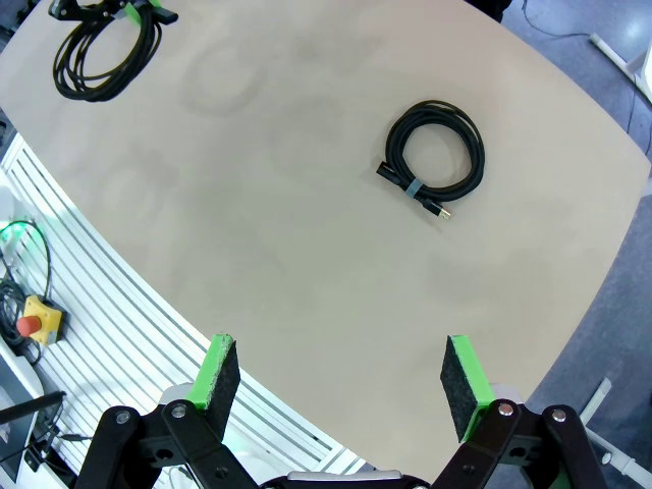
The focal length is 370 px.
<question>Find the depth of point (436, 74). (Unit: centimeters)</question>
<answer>43.3</answer>
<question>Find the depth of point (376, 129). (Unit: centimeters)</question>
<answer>43.4</answer>
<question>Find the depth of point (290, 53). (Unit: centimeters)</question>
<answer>44.9</answer>
